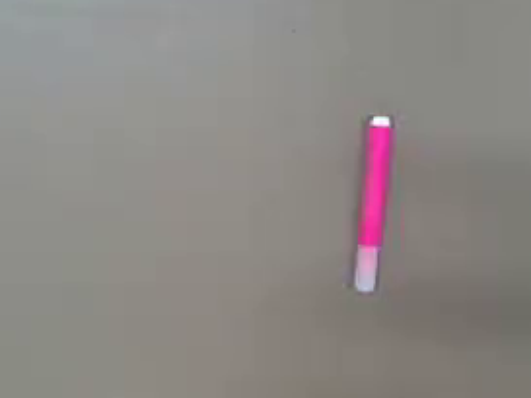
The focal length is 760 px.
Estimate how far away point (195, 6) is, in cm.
54.3
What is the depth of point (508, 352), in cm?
60.3
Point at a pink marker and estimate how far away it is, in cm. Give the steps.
Pixel: (382, 125)
Endpoints: (364, 292), (382, 116)
Apparent size = √((382 - 364)² + (292 - 116)²) = 177 px
True size ≈ 13.4 cm
Distance from the camera = focal length × true size / apparent size = 760 × 13.4 / 177 = 57.5 cm
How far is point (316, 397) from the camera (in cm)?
61.7
